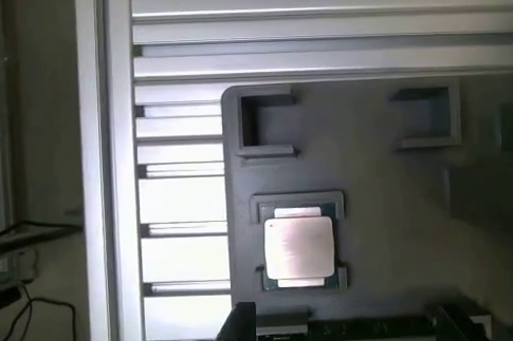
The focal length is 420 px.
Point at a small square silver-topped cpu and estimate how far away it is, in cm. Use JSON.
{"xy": [297, 243], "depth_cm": 25.1}
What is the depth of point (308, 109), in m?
0.265
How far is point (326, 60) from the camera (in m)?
0.270
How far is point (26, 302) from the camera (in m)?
1.105
